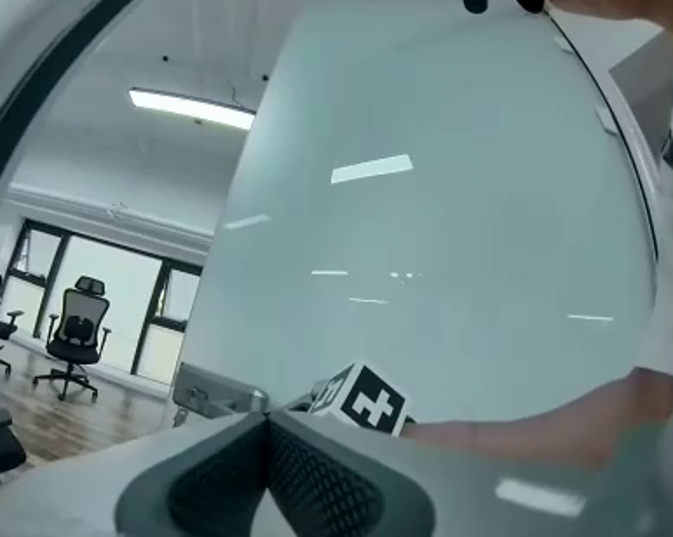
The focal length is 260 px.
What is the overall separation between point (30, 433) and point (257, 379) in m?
1.88

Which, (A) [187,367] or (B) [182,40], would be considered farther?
(B) [182,40]

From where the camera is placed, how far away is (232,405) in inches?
13.22

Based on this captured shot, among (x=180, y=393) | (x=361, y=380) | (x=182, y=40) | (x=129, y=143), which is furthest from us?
(x=129, y=143)

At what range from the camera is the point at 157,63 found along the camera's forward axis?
66.59 inches

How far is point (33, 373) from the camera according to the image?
1237 mm

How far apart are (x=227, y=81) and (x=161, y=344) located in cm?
293.8

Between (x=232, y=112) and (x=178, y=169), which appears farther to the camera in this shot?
(x=178, y=169)

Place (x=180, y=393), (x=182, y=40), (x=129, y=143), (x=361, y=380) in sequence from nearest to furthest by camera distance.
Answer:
(x=361, y=380)
(x=180, y=393)
(x=182, y=40)
(x=129, y=143)

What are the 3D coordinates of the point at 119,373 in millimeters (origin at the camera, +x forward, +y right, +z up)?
(2145, -2338, -1221)

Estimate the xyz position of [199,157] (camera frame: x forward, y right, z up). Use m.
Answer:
(2.835, -1.627, 1.423)

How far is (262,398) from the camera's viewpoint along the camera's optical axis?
0.34 meters

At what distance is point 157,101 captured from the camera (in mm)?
1592

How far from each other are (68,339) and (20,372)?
57.1 centimetres

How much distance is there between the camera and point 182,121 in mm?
2358

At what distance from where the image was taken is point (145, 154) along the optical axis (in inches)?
98.76

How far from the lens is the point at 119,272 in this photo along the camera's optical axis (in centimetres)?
243.9

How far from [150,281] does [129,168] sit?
1.45 m

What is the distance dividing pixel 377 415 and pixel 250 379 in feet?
0.76

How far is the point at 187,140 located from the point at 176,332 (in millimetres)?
2364

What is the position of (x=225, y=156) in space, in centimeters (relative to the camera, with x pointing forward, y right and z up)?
(295.8, -131.6, 144.4)

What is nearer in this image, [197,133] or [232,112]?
[232,112]

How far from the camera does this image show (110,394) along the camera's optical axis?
68.42 inches
